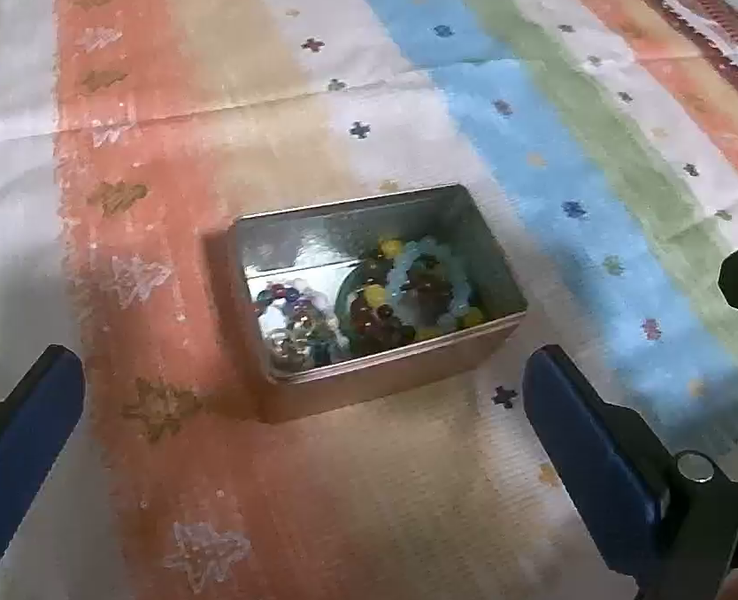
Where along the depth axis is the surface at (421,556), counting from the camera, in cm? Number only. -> 25.7
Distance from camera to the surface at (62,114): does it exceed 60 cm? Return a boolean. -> False
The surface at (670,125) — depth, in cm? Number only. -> 51.4
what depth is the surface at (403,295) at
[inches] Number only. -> 12.9
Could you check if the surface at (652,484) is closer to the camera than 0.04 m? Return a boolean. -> False
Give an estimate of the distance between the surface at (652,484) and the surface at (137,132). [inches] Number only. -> 15.2
